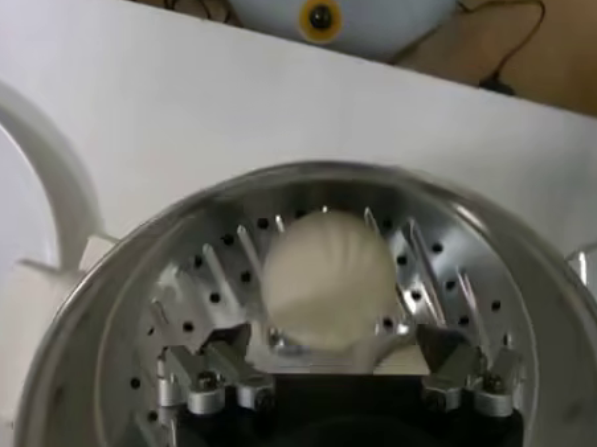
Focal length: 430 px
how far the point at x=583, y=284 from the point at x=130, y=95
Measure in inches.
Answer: 14.5
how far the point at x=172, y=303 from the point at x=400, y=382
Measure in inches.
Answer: 6.2
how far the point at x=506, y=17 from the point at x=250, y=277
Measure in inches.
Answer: 45.2
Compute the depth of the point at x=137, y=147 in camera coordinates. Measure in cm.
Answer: 39.4
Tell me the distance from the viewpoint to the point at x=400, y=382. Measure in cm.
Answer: 15.9
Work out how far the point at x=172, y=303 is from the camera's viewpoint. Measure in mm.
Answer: 267
